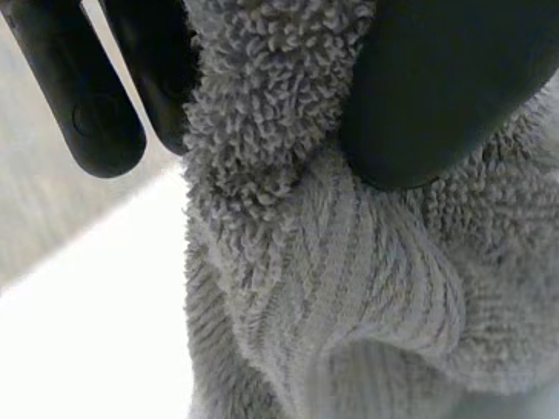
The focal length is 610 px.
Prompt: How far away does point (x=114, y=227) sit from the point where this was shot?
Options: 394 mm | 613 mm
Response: 613 mm

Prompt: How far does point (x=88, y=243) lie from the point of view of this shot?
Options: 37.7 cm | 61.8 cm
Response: 61.8 cm

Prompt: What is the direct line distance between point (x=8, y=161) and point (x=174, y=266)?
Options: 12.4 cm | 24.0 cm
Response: 24.0 cm

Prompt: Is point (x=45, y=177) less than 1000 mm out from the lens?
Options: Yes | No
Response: Yes

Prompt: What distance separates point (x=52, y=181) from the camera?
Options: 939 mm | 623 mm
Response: 623 mm

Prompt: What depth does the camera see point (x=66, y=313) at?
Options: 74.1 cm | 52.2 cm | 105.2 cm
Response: 52.2 cm

